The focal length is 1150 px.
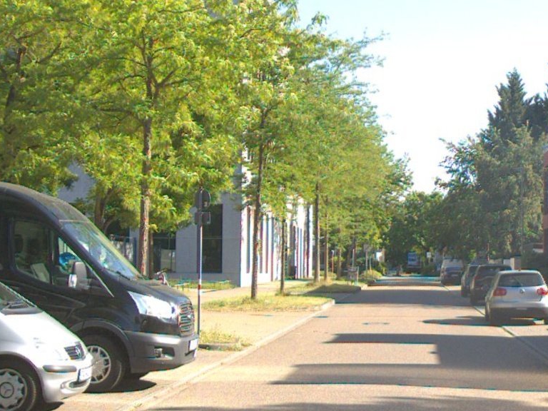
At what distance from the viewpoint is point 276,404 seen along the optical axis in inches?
495

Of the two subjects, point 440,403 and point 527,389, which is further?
point 527,389

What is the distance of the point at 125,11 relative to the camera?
73.9ft

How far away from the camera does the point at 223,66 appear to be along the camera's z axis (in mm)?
21469

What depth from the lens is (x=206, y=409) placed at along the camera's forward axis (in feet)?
40.1

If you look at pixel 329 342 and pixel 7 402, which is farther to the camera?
pixel 329 342

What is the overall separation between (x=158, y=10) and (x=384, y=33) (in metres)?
43.1

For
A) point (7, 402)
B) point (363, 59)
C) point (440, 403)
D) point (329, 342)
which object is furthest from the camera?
point (363, 59)

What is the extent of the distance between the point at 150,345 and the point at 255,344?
828 cm

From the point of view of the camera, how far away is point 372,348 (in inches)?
820

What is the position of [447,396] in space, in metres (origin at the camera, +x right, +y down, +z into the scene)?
(2.04, 2.14, 13.39)

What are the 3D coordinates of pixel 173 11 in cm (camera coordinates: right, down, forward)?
(-185, -341, 2171)

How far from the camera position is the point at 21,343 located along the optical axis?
11860 millimetres

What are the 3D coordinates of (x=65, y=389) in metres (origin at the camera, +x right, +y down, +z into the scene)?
(-2.15, 1.81, 11.98)

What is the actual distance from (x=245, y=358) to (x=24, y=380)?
733 centimetres

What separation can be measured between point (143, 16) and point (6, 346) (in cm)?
964

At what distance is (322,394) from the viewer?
44.3 ft

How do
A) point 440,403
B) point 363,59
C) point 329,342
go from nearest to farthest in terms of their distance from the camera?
point 440,403
point 329,342
point 363,59

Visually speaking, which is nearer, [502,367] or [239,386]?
[239,386]

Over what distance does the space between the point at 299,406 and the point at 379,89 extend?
53.1m

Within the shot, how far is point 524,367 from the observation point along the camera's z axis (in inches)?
687

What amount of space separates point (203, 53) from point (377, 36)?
4169 cm

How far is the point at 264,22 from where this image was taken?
74.3 feet
